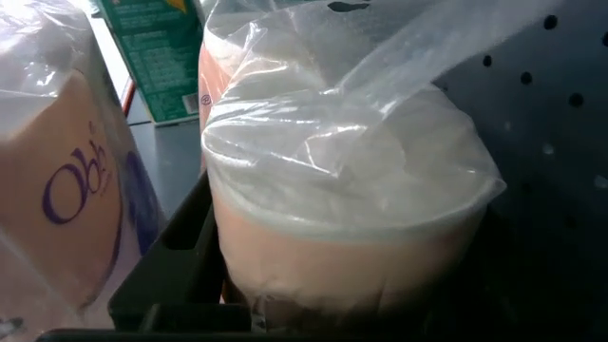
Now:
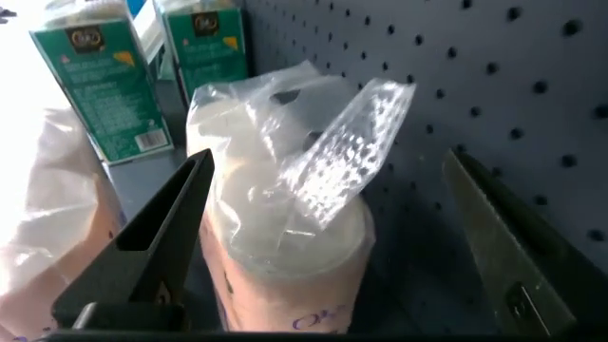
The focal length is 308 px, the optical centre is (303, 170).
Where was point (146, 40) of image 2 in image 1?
[208, 4]
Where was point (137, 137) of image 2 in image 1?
[184, 97]
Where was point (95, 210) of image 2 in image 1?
[50, 104]
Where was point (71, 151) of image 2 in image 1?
[59, 46]
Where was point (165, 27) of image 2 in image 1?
out of view
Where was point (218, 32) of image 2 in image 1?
out of view
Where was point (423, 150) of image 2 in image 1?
[580, 84]
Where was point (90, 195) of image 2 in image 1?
[52, 87]
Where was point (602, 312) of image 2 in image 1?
on the gripper
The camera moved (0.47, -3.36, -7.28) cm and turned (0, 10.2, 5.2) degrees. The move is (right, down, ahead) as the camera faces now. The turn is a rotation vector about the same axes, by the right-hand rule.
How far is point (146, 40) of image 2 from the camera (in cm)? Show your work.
In image 1: (208, 4)
Lens distortion: small
Corrected for the turn = (208, 4) rotated by (0, -10.2, -5.2) degrees = (127, 3)
Parallax in y = 3 − 40 = -37 px
Pixels from centre = 3 − 170 = -167 px
Depth = (focal length × move down − pixels from centre × move ahead) / parallax = (308 × (-3.36) − (-167) × (-7.28)) / (-37) = (-1034.88 − 1215.76) / (-37) = -2250.64 / (-37) = 60.8 cm
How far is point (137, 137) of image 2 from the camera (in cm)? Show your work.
In image 1: (184, 97)
Lens distortion: small
Corrected for the turn = (184, 97) rotated by (0, -10.2, -5.2) degrees = (109, 105)
Parallax in y = 105 − 137 = -32 px
Pixels from centre = 105 − 170 = -65 px
Depth = (focal length × move down − pixels from centre × move ahead) / parallax = (308 × (-3.36) − (-65) × (-7.28)) / (-32) = (-1034.88 − 473.2) / (-32) = -1508.08 / (-32) = 47.1 cm
